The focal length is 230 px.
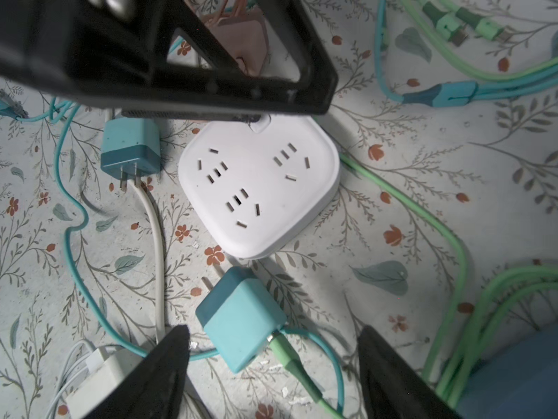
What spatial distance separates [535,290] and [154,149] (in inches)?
10.81

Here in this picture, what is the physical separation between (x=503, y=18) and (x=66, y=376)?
16.59 inches

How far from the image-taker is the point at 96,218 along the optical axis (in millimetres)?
220

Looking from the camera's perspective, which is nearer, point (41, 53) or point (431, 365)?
point (41, 53)

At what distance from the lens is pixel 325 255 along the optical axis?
16.4 centimetres

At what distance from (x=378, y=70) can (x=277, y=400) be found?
23.0 cm

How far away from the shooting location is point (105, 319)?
0.187m

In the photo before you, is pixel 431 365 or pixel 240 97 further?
pixel 431 365

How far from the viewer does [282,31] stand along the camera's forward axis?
7.2 cm

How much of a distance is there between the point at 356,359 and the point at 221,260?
0.111 metres

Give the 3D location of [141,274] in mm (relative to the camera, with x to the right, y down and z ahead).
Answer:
(-116, 51, 197)

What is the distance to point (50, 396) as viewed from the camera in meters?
0.197

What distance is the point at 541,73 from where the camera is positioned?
0.140 meters

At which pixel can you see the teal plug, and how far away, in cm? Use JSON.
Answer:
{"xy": [240, 323], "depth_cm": 14.1}

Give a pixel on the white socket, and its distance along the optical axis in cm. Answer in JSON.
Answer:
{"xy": [258, 189], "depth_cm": 15.2}

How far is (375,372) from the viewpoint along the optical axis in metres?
0.081

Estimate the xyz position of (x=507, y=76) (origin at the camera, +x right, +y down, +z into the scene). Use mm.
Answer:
(145, -79, 150)

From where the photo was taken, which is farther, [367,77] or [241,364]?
[367,77]

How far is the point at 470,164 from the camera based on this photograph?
0.152 m
